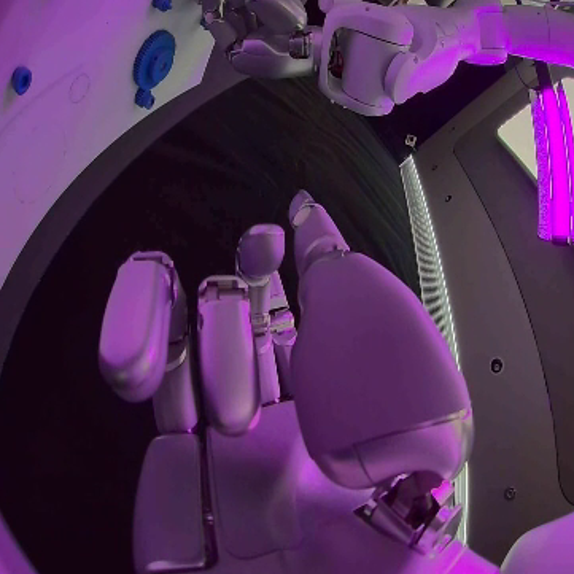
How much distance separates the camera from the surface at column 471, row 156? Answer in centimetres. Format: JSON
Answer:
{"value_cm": 149}
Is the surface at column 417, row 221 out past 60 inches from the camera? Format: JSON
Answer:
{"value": true}
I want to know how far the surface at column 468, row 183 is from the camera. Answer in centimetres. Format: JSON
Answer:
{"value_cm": 146}
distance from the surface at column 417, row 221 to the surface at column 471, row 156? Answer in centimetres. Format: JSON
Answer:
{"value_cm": 84}
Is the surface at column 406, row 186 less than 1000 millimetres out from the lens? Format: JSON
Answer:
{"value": false}
